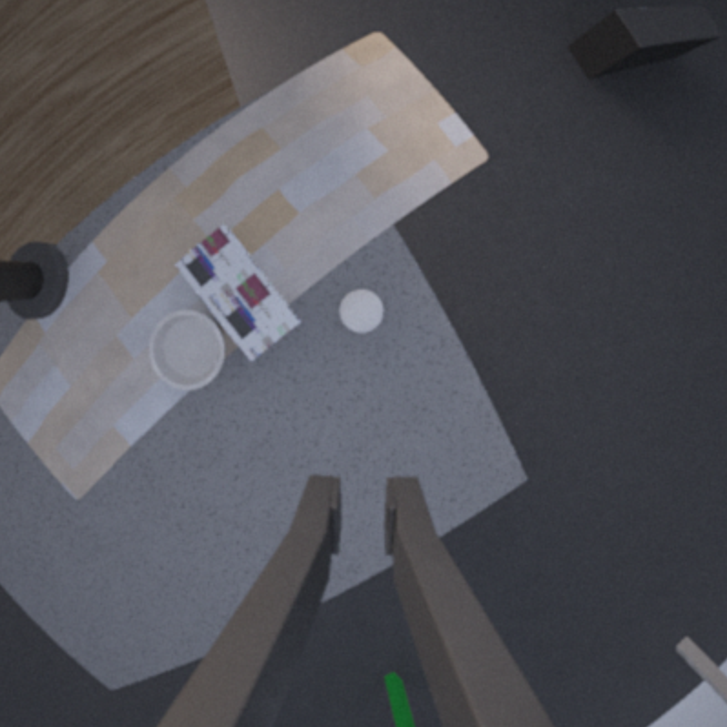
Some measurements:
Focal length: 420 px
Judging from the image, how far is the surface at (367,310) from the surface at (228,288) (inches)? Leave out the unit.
5
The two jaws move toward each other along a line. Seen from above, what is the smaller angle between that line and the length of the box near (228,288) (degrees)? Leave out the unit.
53
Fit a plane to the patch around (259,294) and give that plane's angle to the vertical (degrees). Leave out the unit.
89
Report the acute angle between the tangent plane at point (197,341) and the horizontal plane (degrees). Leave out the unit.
0
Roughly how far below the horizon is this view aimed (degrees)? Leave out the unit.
78
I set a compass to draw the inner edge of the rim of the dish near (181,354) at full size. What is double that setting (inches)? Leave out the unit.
3
